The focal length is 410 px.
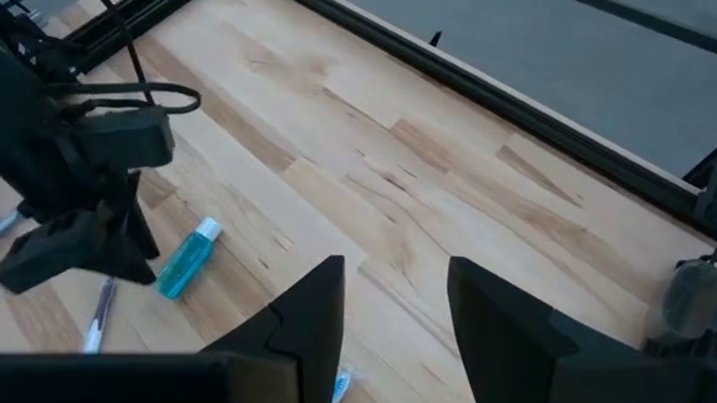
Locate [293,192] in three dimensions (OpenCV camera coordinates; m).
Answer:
(-0.074, -0.011, 0.467)

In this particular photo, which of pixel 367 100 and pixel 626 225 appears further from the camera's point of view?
pixel 367 100

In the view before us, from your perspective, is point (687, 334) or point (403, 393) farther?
point (403, 393)

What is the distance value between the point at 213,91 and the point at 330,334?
0.543m

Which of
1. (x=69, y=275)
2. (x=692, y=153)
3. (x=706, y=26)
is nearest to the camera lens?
(x=69, y=275)

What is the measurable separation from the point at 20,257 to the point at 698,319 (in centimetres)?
42.2

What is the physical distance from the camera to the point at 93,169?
0.287m

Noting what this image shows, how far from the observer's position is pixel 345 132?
0.498m

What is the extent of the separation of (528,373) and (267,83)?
545 millimetres

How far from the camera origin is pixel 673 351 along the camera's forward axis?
1.011 ft

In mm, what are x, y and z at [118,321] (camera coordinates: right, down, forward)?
(-251, 125, 421)

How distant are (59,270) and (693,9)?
2175 millimetres

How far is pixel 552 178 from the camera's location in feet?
1.422

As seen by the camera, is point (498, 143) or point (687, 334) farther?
point (498, 143)

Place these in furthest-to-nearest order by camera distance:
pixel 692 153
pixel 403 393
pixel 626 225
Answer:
1. pixel 692 153
2. pixel 626 225
3. pixel 403 393

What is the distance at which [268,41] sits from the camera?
1.939 feet

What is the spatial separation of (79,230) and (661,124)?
5.534ft

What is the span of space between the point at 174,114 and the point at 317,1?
26.4 cm

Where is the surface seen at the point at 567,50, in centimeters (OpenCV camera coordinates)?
(82.0, -59.1, 159.2)

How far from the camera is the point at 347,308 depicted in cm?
39.8

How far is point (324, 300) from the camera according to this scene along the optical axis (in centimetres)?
7.8

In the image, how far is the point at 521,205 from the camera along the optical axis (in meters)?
0.424

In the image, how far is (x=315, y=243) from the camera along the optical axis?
1.424 ft
